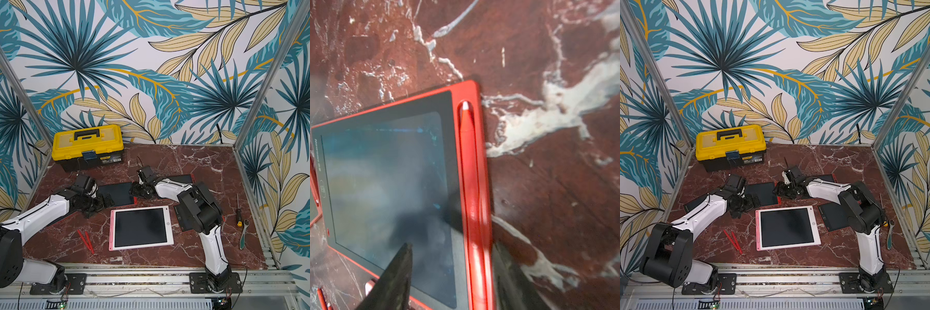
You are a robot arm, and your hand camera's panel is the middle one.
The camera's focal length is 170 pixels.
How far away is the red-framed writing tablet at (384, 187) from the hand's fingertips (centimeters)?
It measures 7.6 cm.
